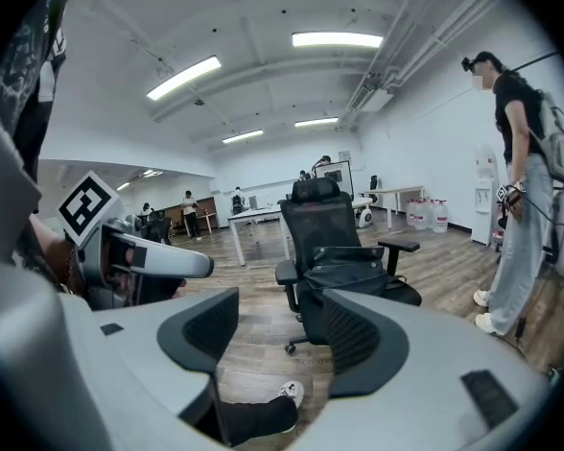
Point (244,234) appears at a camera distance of 4.3 m.
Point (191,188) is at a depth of 5.5 m.
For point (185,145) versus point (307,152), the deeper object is point (307,152).
